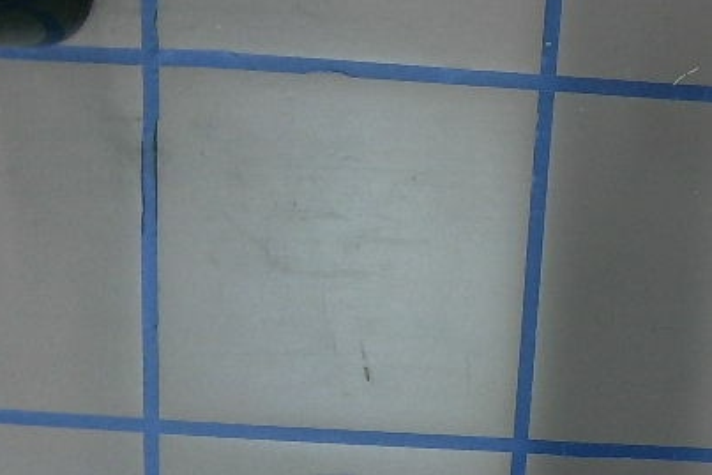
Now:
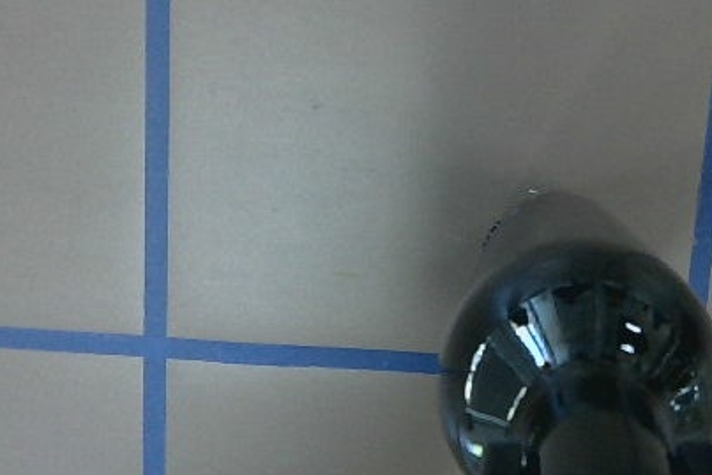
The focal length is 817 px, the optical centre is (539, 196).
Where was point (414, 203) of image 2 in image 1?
[697, 350]
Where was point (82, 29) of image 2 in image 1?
[484, 239]
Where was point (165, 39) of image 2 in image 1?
[539, 245]
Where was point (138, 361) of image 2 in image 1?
[506, 455]
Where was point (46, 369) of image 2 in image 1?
[444, 462]
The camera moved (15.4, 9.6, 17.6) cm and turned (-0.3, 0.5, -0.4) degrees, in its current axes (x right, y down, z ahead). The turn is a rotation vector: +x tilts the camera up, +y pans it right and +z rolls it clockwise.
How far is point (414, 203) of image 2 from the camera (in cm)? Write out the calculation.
Same point in image 1: (697, 350)
Lens distortion: small
Without the rotation = (697, 350) rotated by (0.3, -0.5, 0.4) degrees = (688, 346)
Shift in x = 688 − 414 = 274 px
Pixels from centre = 688 − 539 = 149 px
Depth = (focal length × move right − pixels from centre × move ahead) / shift = (817 × 15.4 − 149 × 17.6) / 274 = (12581.8 − 2622.4) / 274 = 9959.4 / 274 = 36.3 cm
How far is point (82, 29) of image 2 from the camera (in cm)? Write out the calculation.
Same point in image 1: (484, 239)
Lens distortion: small
Without the rotation = (484, 239) rotated by (0.3, -0.5, 0.4) degrees = (477, 234)
Shift in x = 477 − 82 = 395 px
Pixels from centre = 477 − 539 = -62 px
Depth = (focal length × move right − pixels from centre × move ahead) / shift = (817 × 15.4 − (-62) × 17.6) / 395 = (12581.8 − (-1091.2)) / 395 = 13673 / 395 = 34.6 cm
